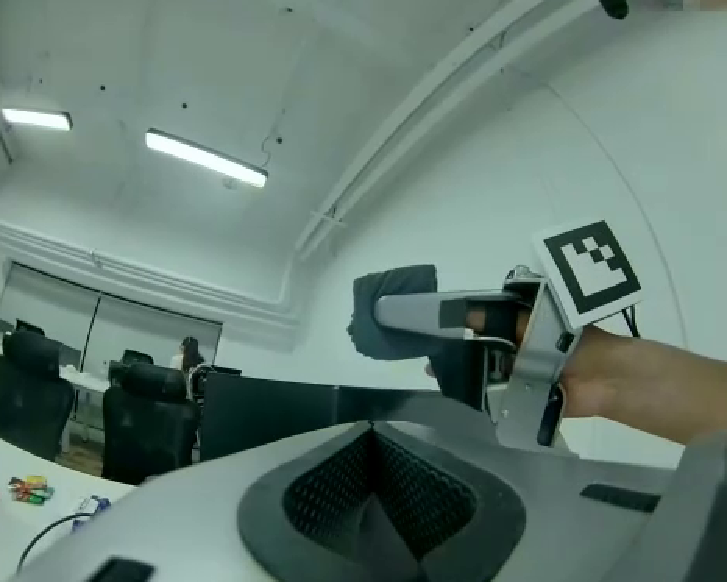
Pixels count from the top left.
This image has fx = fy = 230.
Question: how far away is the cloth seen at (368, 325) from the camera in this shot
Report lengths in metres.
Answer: 0.190 m

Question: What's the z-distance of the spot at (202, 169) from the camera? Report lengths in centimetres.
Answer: 242.4 cm

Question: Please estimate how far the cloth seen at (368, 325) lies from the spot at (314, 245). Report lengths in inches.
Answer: 114.1 in

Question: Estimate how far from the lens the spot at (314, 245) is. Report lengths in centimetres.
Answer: 295.4 cm

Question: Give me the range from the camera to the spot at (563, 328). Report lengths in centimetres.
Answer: 11.1 cm

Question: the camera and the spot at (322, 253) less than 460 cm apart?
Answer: yes

